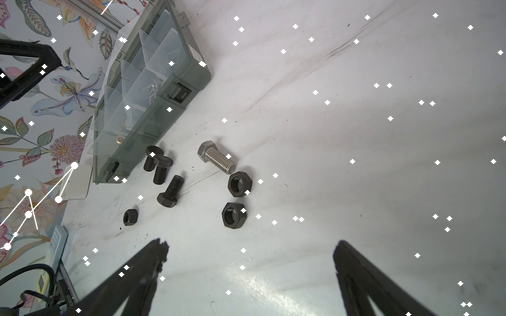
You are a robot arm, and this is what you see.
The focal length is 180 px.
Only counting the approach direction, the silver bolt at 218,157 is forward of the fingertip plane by 12.3 cm.
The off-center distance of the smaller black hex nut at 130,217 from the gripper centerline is 19.5 cm left.
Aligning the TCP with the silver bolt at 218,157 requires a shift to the left.
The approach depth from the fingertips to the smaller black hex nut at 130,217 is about 16.2 cm.
